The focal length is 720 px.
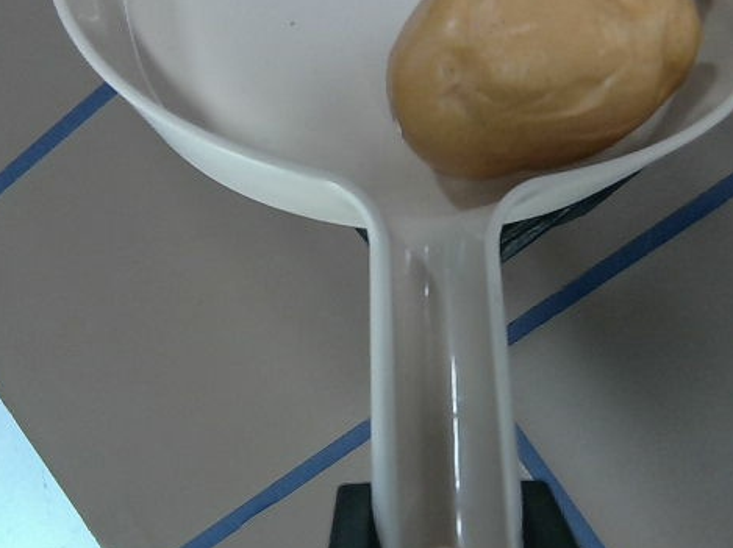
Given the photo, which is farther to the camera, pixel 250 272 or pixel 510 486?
pixel 250 272

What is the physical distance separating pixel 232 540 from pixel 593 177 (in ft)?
1.05

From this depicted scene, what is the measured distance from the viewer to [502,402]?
0.477 feet

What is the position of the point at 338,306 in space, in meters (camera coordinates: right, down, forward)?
(-0.015, 0.018, 0.387)

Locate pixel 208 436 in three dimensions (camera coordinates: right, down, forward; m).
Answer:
(-0.088, 0.090, 0.405)

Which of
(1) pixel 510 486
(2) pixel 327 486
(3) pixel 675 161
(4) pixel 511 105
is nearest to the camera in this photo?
(1) pixel 510 486

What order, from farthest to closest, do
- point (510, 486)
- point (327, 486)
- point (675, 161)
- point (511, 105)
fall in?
point (327, 486)
point (675, 161)
point (511, 105)
point (510, 486)

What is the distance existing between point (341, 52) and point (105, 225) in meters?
0.24

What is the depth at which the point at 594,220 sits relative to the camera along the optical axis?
0.36 meters

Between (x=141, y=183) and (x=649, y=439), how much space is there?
301 millimetres

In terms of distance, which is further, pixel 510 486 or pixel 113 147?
pixel 113 147

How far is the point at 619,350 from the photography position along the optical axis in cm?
36.3

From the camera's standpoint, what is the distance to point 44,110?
41.0cm

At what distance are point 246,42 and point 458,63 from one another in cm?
6.6

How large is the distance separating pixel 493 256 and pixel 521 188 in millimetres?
19

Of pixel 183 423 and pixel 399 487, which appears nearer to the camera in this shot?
pixel 399 487

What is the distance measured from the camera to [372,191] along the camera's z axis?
214 mm

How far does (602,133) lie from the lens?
19.9 cm

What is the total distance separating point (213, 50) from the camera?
0.22 meters

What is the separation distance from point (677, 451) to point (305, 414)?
0.632 feet

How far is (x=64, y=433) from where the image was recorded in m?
0.42

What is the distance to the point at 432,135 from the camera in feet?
0.68

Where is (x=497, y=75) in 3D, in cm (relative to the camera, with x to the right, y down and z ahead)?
(3.6, -5.4, 19.5)
